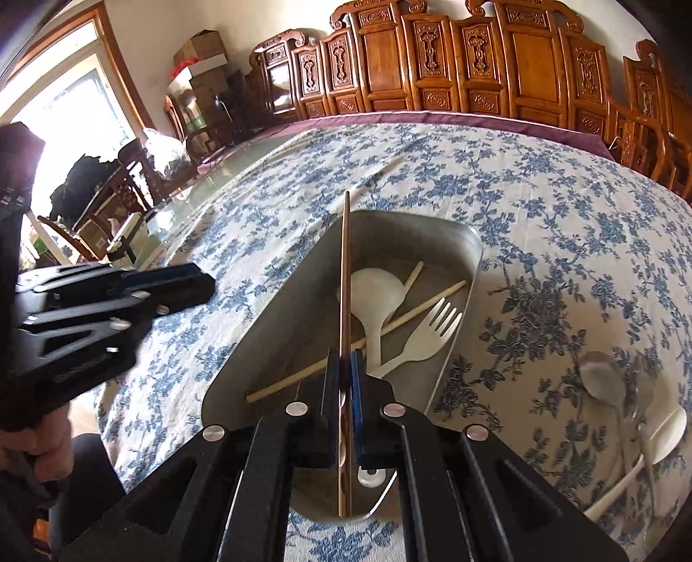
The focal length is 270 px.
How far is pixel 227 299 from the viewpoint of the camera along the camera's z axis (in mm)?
279

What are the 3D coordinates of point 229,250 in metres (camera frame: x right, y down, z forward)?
(-0.161, -0.058, 0.347)

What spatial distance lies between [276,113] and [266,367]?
1787 mm

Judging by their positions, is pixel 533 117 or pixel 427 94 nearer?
pixel 533 117

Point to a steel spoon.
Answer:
(599,381)

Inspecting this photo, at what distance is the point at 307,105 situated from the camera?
4.196ft

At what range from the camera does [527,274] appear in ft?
0.65

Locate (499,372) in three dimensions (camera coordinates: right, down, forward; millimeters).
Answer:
(107, 56, 157)

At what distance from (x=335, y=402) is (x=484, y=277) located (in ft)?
0.60

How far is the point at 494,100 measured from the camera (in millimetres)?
758

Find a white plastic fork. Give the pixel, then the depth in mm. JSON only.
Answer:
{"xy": [426, 335], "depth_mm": 189}

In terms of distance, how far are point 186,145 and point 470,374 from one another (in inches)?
70.61

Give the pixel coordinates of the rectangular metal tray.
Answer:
(469, 277)

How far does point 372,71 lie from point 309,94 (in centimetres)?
42.5

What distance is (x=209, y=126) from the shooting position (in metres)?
1.34

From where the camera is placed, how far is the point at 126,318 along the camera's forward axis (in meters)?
0.08

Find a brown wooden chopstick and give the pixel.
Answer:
[345,268]

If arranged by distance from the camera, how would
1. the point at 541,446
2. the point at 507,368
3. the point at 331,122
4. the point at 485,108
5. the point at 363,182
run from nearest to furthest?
the point at 541,446 < the point at 507,368 < the point at 363,182 < the point at 485,108 < the point at 331,122

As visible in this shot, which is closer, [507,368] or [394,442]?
[394,442]

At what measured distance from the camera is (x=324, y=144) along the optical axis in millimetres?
545

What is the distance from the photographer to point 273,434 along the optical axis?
0.07m

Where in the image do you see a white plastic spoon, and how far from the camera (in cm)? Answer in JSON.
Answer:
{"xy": [372, 294], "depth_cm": 20.8}
